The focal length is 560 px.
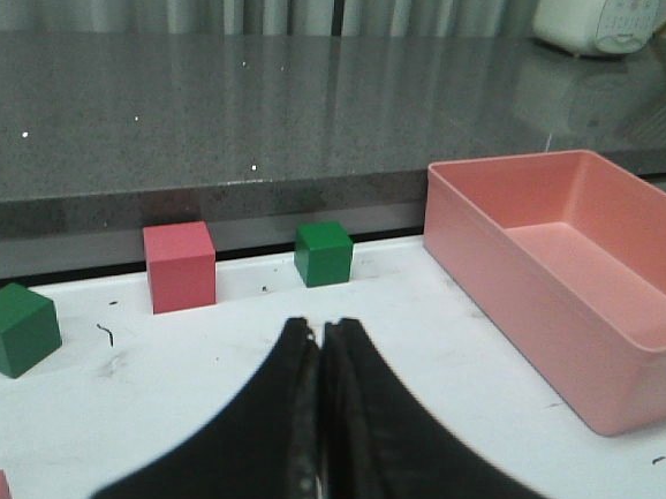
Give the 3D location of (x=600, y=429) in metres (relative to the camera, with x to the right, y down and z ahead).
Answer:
(0.210, 0.141, 0.454)

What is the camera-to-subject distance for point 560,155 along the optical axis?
701 mm

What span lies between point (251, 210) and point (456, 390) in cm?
27.2

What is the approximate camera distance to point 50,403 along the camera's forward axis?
438 mm

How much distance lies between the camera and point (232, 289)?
1.891 ft

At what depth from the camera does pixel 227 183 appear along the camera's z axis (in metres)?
0.57

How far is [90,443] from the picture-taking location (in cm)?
41.3

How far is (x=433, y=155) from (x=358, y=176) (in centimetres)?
12.0

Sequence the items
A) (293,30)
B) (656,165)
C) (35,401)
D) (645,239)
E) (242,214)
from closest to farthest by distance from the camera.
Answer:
(35,401), (242,214), (645,239), (656,165), (293,30)

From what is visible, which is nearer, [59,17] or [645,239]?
[645,239]

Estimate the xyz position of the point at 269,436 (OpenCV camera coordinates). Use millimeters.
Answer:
(-8, 24, 74)

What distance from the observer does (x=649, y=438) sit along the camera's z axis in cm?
45.9

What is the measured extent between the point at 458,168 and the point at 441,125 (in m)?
0.16

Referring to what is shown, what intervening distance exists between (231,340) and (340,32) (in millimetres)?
867

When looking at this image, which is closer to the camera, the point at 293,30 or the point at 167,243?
the point at 167,243

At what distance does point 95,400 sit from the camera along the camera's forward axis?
0.45m

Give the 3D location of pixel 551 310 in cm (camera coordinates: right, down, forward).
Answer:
(18.2, 5.1, 47.6)

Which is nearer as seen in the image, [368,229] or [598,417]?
[598,417]

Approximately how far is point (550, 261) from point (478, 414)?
277 millimetres

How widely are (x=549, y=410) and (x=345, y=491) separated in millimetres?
441

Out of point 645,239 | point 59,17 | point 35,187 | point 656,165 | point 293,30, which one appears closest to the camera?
point 35,187

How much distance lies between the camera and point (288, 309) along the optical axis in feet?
1.83

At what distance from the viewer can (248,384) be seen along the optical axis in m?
0.09
